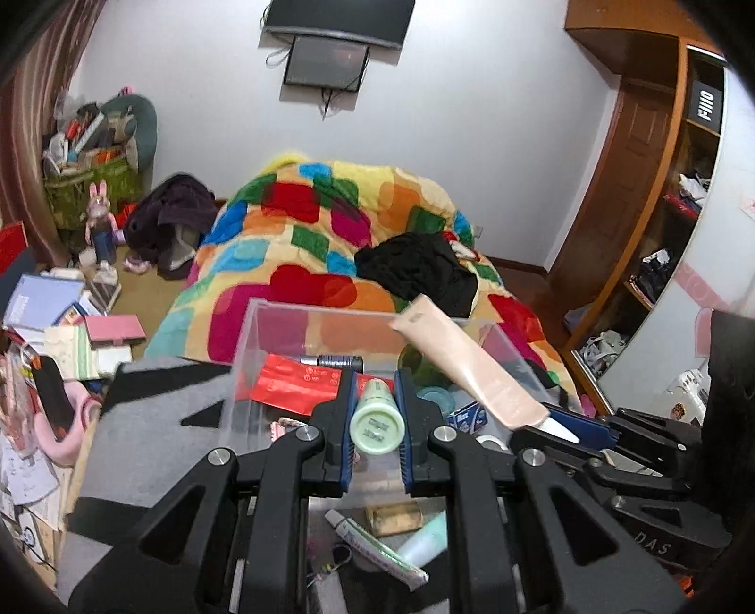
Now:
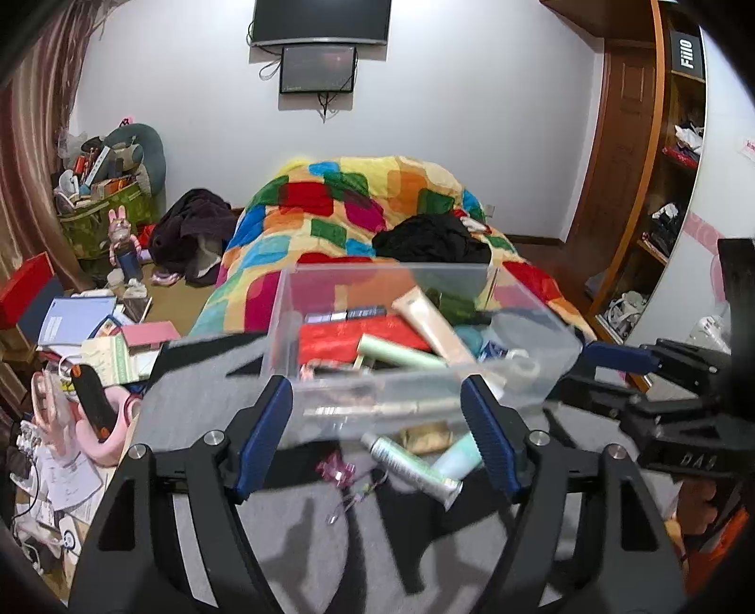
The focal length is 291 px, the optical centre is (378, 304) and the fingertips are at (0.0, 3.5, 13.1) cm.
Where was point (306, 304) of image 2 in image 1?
[274, 344]
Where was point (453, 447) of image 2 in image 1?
[423, 530]
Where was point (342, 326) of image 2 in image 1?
[311, 370]
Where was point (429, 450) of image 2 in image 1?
[398, 531]
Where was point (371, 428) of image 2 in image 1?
[336, 502]
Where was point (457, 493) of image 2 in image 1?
[423, 581]
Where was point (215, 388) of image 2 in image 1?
[170, 433]
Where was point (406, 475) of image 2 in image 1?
[372, 558]
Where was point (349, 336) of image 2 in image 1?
[319, 382]
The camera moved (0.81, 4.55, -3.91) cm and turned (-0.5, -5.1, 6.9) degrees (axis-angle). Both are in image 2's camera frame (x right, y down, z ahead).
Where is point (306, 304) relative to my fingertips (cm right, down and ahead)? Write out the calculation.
Same point in image 1: (274, 344)
Lens distortion: small
Without the rotation = (274, 344) rotated by (0.5, 5.1, -6.9) degrees = (308, 351)
Parallax in y = 351 - 304 = 47 px
Pixels from centre = 351 - 304 = 47 px
Depth = (focal length * move down - pixels from centre * move ahead) / parallax = (291 * 4.55 - 47 * (-3.91)) / 47 = (1324.05 - (-183.77)) / 47 = 1507.82 / 47 = 32.1 cm
Right of the camera = (x - centre x) * depth / focal length = (306 - 378) * 32.1 / 291 = -7.9 cm
Down from the camera = (y - centre y) * depth / focal length = (304 - 304) * 32.1 / 291 = 0.0 cm
Offset = (right, down, depth) - fingertips = (-7.9, 0.0, 32.1) - (0.0, 3.5, 13.1) = (-7.9, -3.5, 19.0) cm
Is that point where the fingertips would close? no
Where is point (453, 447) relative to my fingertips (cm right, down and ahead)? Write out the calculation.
Same point in image 1: (423, 530)
Lens distortion: too large to triangulate
Estimated depth ≈ 19.4 cm
Right of the camera ≈ 5.7 cm
Down from the camera ≈ 10.7 cm
Offset = (right, down, depth) - fingertips = (5.7, 10.7, 19.4) - (0.0, 3.5, 13.1) = (5.7, 7.2, 6.3) cm
Is that point where the fingertips would close? no
